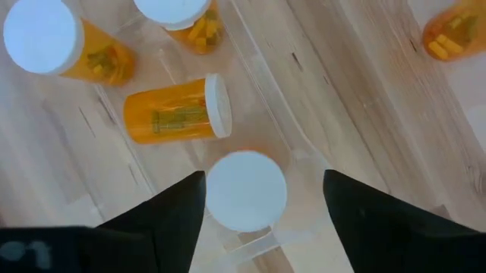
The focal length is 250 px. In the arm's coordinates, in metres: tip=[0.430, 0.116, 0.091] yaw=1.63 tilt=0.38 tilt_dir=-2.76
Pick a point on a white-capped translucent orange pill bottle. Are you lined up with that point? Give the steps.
White-capped translucent orange pill bottle: pixel (245, 189)
Spot straight below the gripper: (269, 174)
Offset right in the picture ≈ -0.013 m
Offset up in the picture ≈ -0.008 m
Picture right, in the arm's axes = (cos(yaw), sin(yaw)) = (cos(1.63), sin(1.63)) = (-0.059, 0.998)
Picture up, in the arm's axes = (-sin(yaw), cos(yaw)) = (-0.998, -0.059)
Move = offset right × picture right + offset up × picture up = -0.013 × (-0.059, 0.998) + (-0.008) × (-0.998, -0.059) = (0.009, -0.013) m
Goal = tip + move = (0.430, 0.116) + (0.009, -0.013) = (0.439, 0.103) m
Length of the move = √(0.009² + (-0.013)²) = 0.016 m
Lined up (within 0.02 m)? 0.016 < 0.02, so yes
